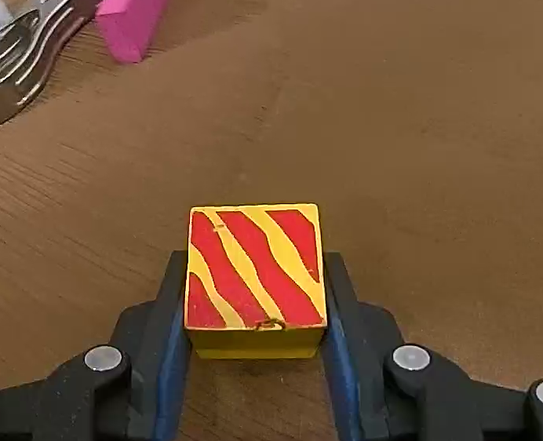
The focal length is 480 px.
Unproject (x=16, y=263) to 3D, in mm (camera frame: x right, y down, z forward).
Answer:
(-98, 20, 169)

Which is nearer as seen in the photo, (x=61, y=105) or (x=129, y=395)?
(x=129, y=395)

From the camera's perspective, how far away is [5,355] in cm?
14.9

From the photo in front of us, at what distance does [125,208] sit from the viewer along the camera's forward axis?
0.18 m

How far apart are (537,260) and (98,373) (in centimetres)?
13.5

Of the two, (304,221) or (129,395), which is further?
(304,221)

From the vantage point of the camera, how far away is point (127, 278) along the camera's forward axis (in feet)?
0.52

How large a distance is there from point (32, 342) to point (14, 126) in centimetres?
11.5

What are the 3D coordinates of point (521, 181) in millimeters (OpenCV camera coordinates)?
(91, -11, 159)

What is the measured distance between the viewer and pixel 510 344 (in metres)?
0.13

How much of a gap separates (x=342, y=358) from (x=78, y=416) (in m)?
0.04

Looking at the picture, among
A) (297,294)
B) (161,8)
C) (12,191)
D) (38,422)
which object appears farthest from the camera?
(161,8)

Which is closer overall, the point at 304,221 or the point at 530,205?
the point at 304,221

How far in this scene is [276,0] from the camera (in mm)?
234

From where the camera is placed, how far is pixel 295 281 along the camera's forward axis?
98 mm

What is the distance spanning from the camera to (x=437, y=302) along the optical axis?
0.466 feet

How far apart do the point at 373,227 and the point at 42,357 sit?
120 mm

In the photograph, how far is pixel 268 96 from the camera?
19.7 cm

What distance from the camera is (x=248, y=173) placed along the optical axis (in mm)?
178

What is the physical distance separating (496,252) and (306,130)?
0.09 m

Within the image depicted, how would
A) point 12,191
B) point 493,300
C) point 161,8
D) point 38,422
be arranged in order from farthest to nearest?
point 161,8, point 12,191, point 493,300, point 38,422

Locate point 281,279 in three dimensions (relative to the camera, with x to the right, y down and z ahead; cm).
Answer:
(0.2, 1.2, 9.9)

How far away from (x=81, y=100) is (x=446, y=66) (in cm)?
16.9
